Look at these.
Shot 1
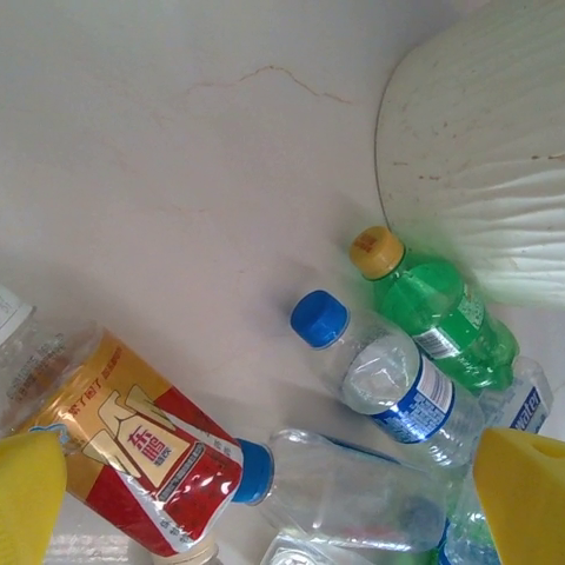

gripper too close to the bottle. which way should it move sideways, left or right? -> left
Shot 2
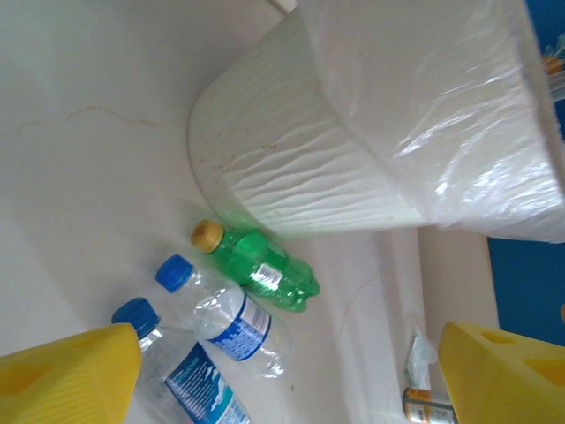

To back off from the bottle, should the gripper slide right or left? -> right
